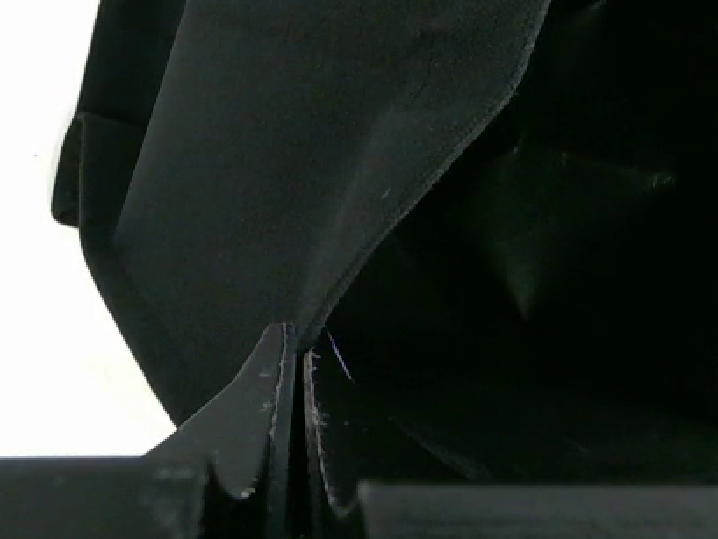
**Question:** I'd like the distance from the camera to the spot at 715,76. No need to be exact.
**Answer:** 32 centimetres or so.

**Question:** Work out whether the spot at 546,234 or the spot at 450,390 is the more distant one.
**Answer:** The farther one is the spot at 546,234.

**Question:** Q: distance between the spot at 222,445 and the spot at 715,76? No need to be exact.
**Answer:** 32 centimetres or so.

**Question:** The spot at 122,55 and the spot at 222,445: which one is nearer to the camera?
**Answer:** The spot at 222,445, I think.

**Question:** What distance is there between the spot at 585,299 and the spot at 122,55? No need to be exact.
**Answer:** approx 26 centimetres

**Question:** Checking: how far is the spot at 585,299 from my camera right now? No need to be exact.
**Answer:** The camera is 35 centimetres from the spot at 585,299.

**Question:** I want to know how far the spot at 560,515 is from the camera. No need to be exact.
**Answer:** 3 centimetres from the camera.

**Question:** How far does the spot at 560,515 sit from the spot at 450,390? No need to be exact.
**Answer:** It's about 26 centimetres.

